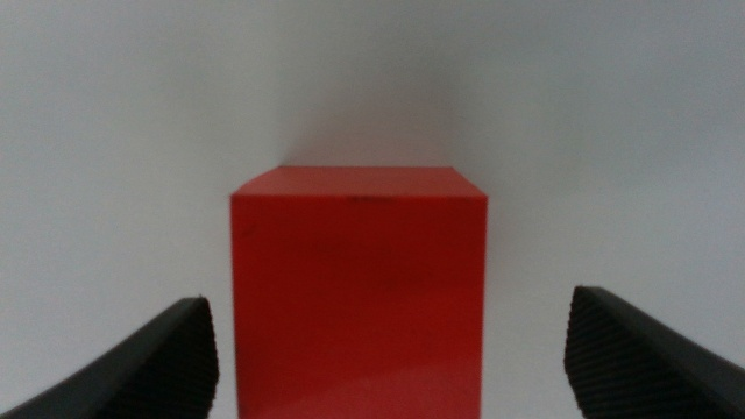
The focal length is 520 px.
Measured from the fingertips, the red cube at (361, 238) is 3.5 cm away.
